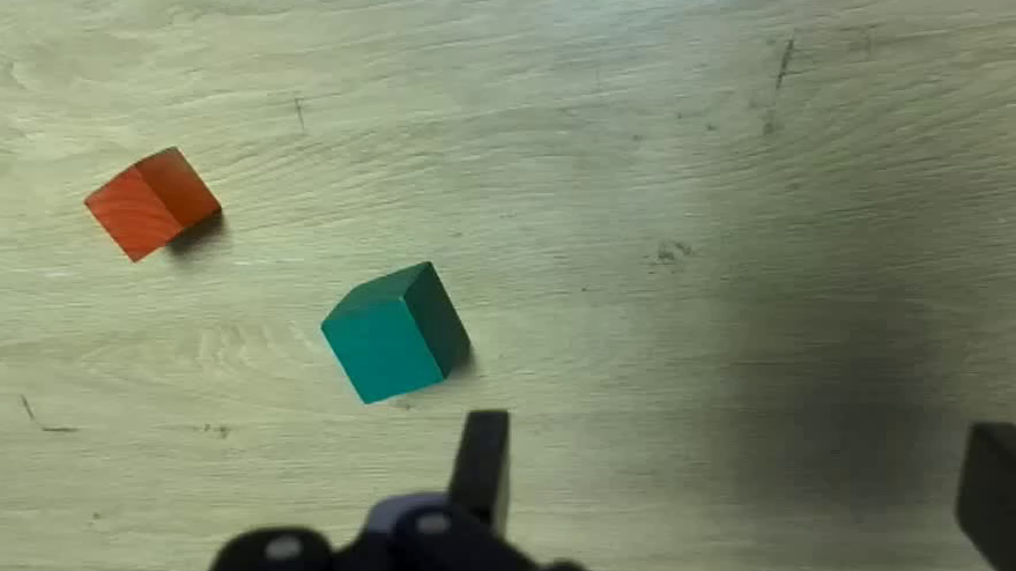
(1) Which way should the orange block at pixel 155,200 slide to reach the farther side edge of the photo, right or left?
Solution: right
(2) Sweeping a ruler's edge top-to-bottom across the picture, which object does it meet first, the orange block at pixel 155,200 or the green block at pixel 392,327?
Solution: the orange block
